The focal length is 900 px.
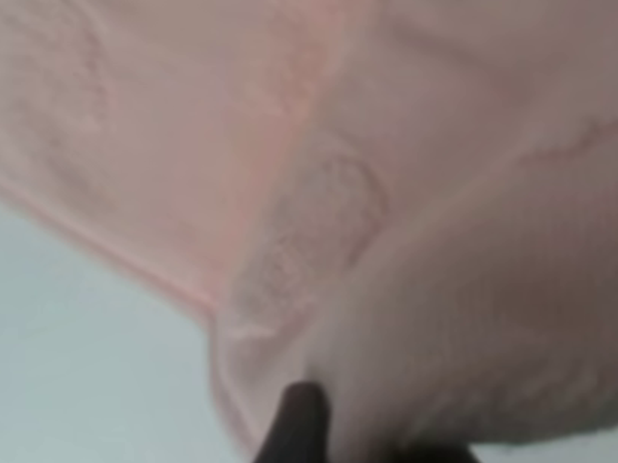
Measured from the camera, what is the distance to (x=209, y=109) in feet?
0.616

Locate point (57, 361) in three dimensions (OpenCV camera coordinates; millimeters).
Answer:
(-55, 28, 200)

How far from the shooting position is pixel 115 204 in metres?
0.193

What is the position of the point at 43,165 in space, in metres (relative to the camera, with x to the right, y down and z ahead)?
(-0.056, -0.014, 0.193)

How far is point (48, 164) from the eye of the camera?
0.193 meters

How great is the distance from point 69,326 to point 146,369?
0.76 inches

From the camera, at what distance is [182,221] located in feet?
0.631

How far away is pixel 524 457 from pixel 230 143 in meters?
0.089

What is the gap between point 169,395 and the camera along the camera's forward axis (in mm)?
197

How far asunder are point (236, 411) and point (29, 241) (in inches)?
2.27

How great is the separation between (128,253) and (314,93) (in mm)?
53

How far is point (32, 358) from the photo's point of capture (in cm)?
20.1

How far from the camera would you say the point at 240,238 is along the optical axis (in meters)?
0.190

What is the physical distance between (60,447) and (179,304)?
0.043m

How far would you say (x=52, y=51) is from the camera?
7.44 inches

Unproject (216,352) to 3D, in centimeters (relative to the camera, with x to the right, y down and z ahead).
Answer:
(-2.0, 2.6, 19.3)

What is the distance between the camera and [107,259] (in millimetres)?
195

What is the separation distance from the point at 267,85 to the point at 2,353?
0.274 feet
